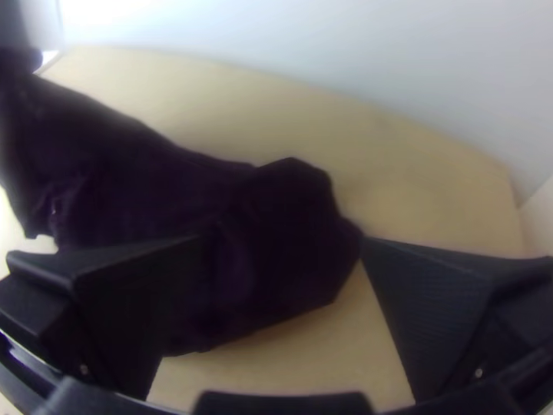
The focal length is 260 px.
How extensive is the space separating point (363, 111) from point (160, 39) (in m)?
0.58

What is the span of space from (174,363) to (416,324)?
226 mm

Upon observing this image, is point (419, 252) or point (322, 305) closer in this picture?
point (419, 252)

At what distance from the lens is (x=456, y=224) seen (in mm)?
316

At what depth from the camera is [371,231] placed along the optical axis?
303mm

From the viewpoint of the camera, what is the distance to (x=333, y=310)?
251 millimetres

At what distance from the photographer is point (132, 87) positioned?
16.25 inches

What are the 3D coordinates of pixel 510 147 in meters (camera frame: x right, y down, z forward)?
(0.582, -0.126, 0.450)

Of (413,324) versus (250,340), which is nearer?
(413,324)

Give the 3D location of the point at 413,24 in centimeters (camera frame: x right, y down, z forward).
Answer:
(25.5, -33.0, 35.1)

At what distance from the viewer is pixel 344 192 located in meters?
0.33

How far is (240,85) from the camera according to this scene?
0.43 m

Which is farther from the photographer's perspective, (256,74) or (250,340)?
(256,74)

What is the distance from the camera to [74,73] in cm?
44.4

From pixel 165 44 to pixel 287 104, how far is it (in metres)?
0.46

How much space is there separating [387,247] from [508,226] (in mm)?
422

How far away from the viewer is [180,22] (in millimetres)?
511

